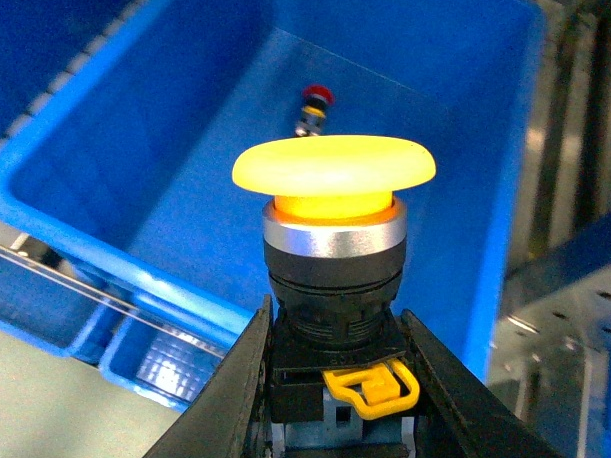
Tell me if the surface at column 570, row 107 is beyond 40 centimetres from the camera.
yes

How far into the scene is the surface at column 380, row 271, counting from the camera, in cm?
Estimated at 8 centimetres.

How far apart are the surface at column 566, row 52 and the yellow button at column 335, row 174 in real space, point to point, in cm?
Roughly 86 centimetres.

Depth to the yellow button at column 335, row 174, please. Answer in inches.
Maybe 3 inches.

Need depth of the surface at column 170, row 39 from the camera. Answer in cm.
I'd say 35 centimetres.

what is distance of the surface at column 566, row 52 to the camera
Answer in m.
I'd say 0.72 metres.

